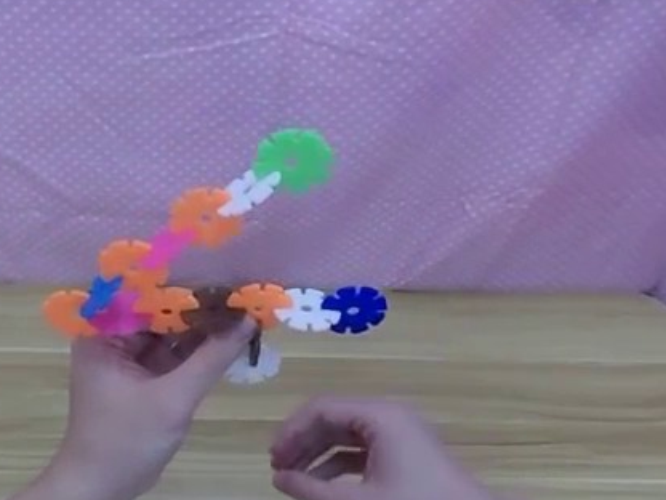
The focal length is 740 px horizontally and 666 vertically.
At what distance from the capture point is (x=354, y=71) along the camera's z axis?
2.024ft

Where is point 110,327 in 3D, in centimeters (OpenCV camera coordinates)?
(-10.5, 4.1, 34.0)

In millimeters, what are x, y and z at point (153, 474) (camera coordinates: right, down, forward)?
(-85, 119, 345)

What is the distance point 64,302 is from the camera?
341mm

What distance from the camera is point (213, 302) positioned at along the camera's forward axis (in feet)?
1.163

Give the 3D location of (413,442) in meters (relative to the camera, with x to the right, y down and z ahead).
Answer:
(0.045, 0.124, 0.447)

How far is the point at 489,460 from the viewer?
2.133ft

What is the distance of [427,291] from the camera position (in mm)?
845

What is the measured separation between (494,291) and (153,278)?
0.586m

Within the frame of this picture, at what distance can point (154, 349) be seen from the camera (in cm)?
39.1

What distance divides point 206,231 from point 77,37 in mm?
360

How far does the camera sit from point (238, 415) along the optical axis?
0.685 meters

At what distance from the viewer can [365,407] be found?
0.464 m

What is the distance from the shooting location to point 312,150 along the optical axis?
31.1cm
